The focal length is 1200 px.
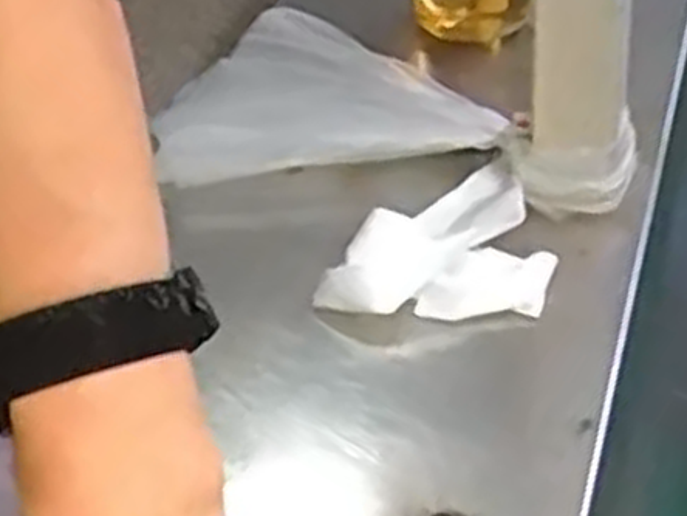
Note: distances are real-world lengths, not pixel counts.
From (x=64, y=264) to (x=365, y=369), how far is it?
248 millimetres

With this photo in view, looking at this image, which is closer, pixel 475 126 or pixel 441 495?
pixel 441 495

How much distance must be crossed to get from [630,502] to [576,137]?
0.173 m

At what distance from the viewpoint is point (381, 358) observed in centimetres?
54.7

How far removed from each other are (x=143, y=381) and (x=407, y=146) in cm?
33.2

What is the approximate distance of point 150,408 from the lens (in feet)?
1.076

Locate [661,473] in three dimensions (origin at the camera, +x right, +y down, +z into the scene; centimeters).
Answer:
(13.2, 8.9, 51.6)

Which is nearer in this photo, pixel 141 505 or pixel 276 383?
pixel 141 505

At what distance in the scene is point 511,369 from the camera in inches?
21.12

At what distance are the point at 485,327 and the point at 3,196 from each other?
290 millimetres

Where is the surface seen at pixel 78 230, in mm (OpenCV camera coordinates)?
(-71, -7, 317)

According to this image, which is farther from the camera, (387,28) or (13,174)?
(387,28)

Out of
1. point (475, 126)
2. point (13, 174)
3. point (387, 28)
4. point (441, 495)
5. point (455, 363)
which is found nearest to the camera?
point (13, 174)

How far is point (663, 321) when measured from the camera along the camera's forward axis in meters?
0.581

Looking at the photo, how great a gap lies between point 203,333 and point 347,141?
307 mm

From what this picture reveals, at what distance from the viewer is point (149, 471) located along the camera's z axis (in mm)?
324

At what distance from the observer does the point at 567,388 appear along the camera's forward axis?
521 mm

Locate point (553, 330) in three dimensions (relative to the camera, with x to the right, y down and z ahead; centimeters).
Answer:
(9.4, 3.3, 55.3)

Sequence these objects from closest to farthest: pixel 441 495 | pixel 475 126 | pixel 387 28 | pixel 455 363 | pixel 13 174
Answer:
pixel 13 174
pixel 441 495
pixel 455 363
pixel 475 126
pixel 387 28

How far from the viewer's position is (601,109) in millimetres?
561

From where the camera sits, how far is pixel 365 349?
1.812 ft

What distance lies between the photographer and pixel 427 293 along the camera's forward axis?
560 mm

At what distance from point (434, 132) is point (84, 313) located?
13.73 inches
